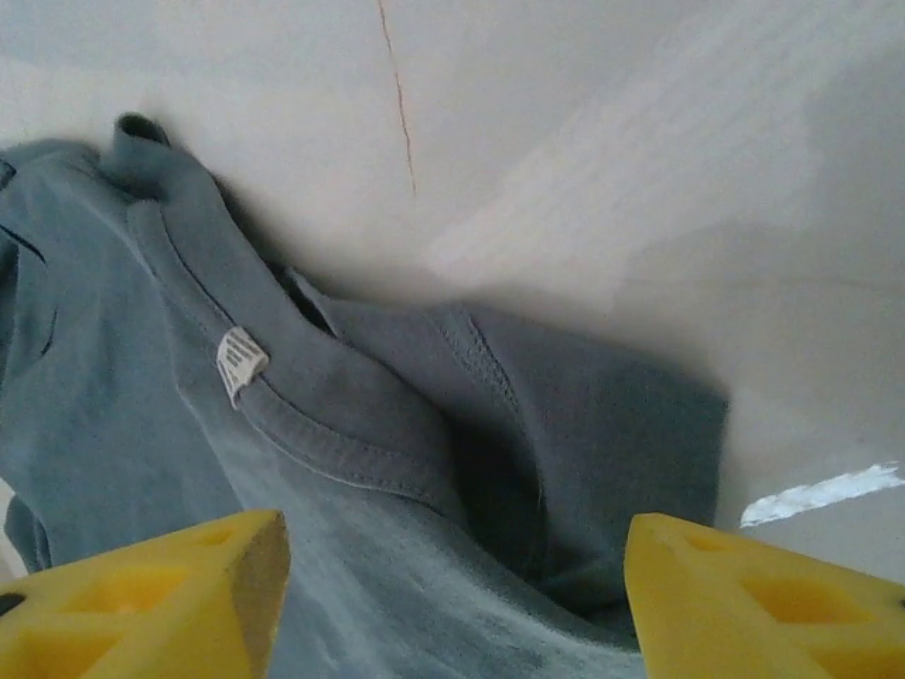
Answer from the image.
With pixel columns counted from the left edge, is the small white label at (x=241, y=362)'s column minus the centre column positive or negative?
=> negative
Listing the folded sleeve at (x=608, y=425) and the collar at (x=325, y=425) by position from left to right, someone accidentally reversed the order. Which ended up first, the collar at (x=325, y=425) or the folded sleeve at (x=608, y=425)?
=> the folded sleeve
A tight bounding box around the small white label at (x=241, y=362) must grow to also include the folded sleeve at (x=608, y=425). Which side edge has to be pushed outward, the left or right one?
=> right
